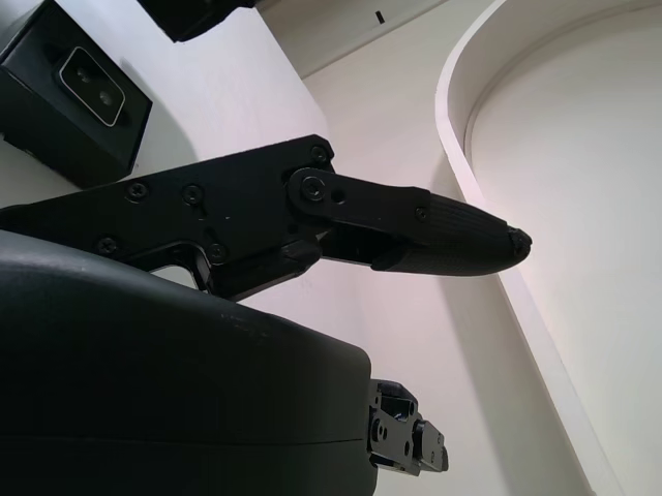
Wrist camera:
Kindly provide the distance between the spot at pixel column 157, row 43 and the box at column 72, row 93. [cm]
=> Around 22.7 cm
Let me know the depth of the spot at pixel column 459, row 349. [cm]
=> Around 86.3 cm
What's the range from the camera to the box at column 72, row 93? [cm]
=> Around 24.4 cm
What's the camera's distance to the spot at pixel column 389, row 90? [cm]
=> Around 131.0 cm
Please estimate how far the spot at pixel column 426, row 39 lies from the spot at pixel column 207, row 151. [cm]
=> Around 115.6 cm
